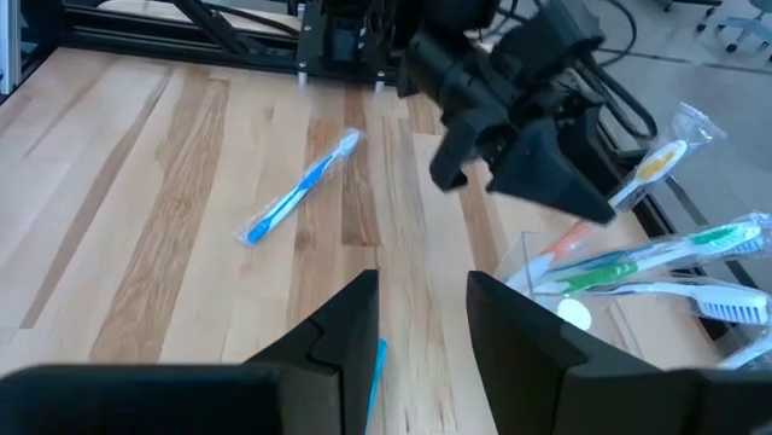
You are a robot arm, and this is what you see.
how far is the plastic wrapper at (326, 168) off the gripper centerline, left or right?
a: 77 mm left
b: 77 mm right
a

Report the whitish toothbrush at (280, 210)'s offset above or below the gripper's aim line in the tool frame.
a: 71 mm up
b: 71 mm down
b

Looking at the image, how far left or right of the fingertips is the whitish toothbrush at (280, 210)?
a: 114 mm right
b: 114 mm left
b

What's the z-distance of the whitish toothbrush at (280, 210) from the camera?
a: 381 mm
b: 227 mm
a

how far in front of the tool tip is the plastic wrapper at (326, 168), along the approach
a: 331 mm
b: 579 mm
a

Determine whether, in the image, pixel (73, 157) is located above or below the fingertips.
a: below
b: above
b

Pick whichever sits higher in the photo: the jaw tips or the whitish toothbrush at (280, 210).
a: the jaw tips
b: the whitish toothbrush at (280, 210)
b

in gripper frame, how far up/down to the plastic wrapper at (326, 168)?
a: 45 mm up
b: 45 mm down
b

